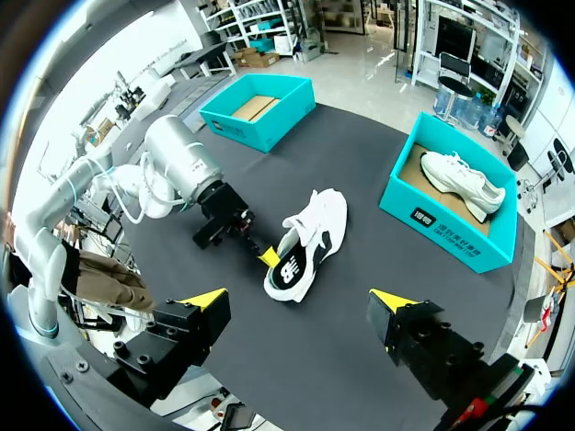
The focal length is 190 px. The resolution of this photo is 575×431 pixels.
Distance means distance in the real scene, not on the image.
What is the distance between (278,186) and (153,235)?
0.54m

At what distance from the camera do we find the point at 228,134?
695mm

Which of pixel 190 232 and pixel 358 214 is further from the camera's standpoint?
pixel 190 232

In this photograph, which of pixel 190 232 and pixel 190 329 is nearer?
pixel 190 329

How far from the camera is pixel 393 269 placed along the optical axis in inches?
15.56

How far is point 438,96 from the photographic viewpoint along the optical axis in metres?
1.33

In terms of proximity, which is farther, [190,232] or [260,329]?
[190,232]

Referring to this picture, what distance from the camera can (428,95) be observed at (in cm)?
164.0

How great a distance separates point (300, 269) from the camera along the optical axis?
1.238 ft

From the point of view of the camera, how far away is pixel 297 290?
376 millimetres

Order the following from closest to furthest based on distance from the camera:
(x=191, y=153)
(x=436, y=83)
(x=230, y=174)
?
(x=191, y=153) → (x=230, y=174) → (x=436, y=83)

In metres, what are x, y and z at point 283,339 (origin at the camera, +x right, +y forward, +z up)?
(-0.013, 0.393, -0.295)

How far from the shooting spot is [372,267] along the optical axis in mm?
411

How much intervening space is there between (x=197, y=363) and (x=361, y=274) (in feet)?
1.36

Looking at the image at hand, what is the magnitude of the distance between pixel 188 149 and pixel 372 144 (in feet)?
1.72

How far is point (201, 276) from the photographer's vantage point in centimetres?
51.3

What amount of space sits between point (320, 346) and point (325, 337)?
0.085ft

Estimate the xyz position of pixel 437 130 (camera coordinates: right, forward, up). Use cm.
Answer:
(43.7, 40.4, 25.8)

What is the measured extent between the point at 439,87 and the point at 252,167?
7.377 ft

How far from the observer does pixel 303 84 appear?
1.841 ft

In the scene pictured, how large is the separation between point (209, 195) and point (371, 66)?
3.20 meters

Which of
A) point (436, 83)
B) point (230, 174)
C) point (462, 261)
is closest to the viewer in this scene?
point (462, 261)

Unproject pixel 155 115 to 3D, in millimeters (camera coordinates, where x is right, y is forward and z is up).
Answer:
(-1207, 1267, 908)
